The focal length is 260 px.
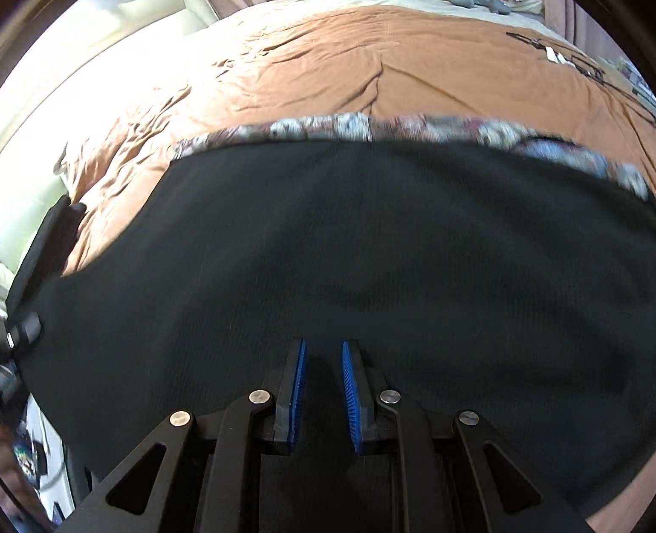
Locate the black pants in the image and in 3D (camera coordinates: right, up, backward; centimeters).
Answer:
(348, 256), at (1.2, 0.6, -15.6)

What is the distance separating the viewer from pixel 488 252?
0.136 meters

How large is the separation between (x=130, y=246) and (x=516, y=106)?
41.1cm

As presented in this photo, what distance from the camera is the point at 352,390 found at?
0.087 meters

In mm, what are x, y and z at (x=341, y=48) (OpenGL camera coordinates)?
(24, 359, -339)

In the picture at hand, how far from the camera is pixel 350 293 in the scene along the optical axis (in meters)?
0.145

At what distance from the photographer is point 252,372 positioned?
0.131 m

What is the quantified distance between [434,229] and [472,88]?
8.24 inches

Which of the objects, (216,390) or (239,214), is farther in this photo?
(239,214)

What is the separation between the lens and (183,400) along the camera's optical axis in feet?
0.430

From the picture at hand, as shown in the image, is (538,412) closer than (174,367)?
Yes

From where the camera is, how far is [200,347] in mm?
147

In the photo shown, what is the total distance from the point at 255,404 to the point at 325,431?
5.0 cm

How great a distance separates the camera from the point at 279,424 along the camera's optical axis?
69 mm

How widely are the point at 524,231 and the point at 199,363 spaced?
0.209 meters

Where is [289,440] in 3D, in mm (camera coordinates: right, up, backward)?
(-11, -50, -66)

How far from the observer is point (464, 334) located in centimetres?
12.1

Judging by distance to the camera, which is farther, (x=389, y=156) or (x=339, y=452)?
(x=389, y=156)
